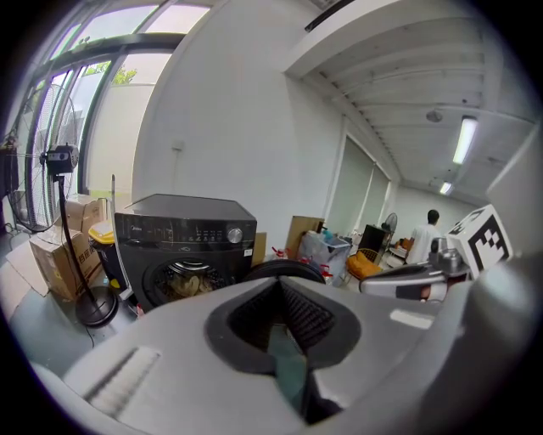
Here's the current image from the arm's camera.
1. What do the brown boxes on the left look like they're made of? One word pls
Cardboard
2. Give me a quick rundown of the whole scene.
It's a wide fisheye view of a white-walled indoor space with large windows on the left and a gripper in the foreground. A dark front-loading washing machine sits on the floor with cardboard boxes and a black stand to its left. Over on the right there's assorted clutter, a fan and a person in a light top seen from behind.
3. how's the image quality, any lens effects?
Strong fisheye distortion, dark corners, slightly soft
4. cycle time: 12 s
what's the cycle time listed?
The cycle time is 12 s.
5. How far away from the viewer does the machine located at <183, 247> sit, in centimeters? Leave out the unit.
42
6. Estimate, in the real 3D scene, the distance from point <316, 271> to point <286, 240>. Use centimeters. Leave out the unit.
108
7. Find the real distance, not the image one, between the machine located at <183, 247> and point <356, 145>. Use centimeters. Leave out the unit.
291
